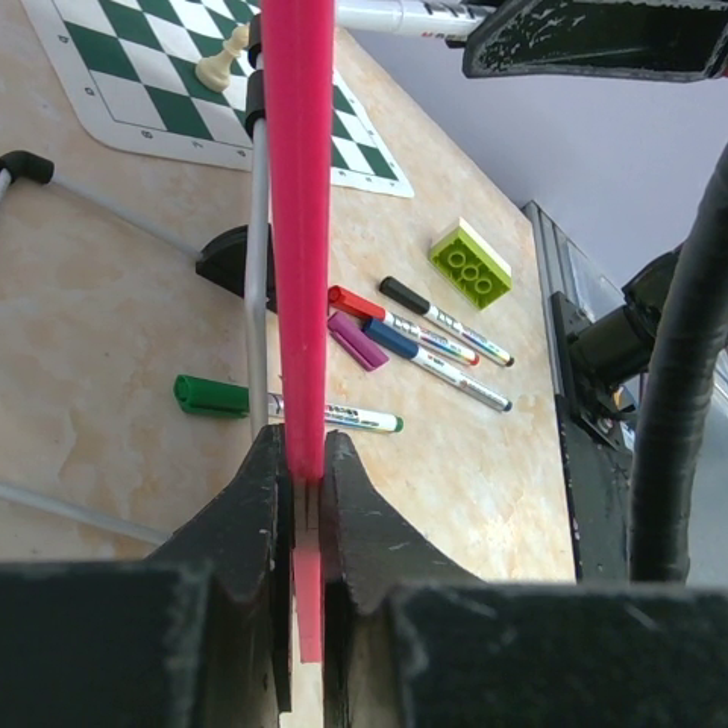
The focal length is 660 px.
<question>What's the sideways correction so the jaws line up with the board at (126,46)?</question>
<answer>Probably 109 millimetres to the left.</answer>
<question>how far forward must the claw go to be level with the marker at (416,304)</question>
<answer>The marker at (416,304): 243 millimetres.</answer>
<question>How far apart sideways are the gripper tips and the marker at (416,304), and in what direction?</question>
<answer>Just about 76 millimetres to the right.</answer>
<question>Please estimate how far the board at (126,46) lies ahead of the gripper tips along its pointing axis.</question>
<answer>Something like 319 millimetres.</answer>
